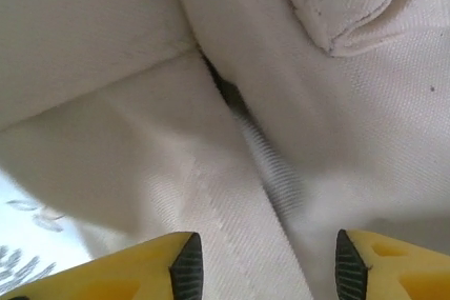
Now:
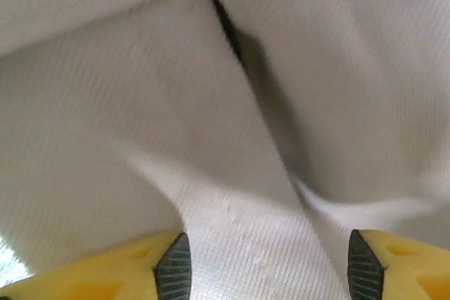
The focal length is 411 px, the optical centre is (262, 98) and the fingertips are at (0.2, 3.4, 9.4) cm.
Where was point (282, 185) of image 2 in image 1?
[261, 199]
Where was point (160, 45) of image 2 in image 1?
[168, 93]
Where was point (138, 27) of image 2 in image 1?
[152, 81]
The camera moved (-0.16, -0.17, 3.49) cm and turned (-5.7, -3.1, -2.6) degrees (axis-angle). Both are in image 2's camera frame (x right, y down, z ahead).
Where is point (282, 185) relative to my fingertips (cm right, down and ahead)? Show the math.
Match in image 1: (261, 199)
Lens distortion: small
Corrected for the turn = (261, 199) rotated by (5.7, 3.1, 2.6) degrees = (279, 157)
Disparity in y = 157 - 185 = -28 px
Pixels from centre = 157 - 98 = 59 px
Depth = (focal length * move down - pixels from centre * move ahead) / disparity = (411 * (-0.17) - 59 * 3.49) / (-28) = (-69.87 - 205.91) / (-28) = -275.78 / (-28) = 9.8 cm
Right of the camera = (x - centre x) * depth / focal length = (282 - 262) * 9.8 / 411 = 0.5 cm
Down from the camera = (y - centre y) * depth / focal length = (185 - 98) * 9.8 / 411 = 2.1 cm
Offset = (right, down, depth) - fingertips = (0.5, 2.1, 9.8) - (0.2, 3.4, 9.4) = (0.3, -1.3, 0.4) cm
Would closing now pinch that exact spot? maybe
